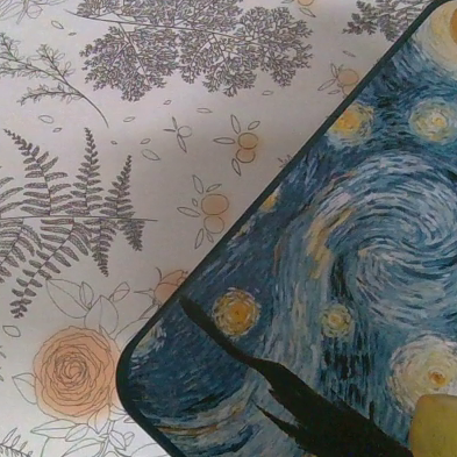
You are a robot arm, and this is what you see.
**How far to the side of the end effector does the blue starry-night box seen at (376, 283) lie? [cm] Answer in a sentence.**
The lateral offset of the blue starry-night box seen at (376, 283) from the gripper fingertips is 5.4 centimetres right.

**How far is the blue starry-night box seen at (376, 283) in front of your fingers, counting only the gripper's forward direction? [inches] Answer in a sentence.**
Looking down the gripper's axis, the fingertips are behind the blue starry-night box seen at (376, 283) by 1.6 inches.

